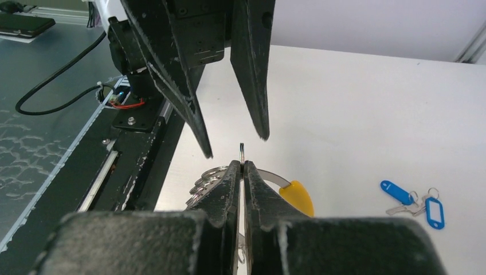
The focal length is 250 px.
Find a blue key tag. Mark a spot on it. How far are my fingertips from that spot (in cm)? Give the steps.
Where the fingertips would meet: at (242, 166), depth ≈ 14.9 cm
Blue key tag: at (434, 207), depth ≈ 35.3 cm
Forward = object depth − fingertip depth = 35.3 − 14.9 = 20.4 cm
Right of the fingertips ≈ 27.6 cm
Down from the fingertips ≈ 8.4 cm
Total distance = √(forward² + right² + down²) = √(20.4² + 27.6² + 8.4²) = 35.3 cm
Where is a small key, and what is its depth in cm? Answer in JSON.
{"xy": [412, 208], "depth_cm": 35.3}
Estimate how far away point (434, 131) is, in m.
0.459
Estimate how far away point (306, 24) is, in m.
0.655
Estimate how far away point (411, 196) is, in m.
0.367
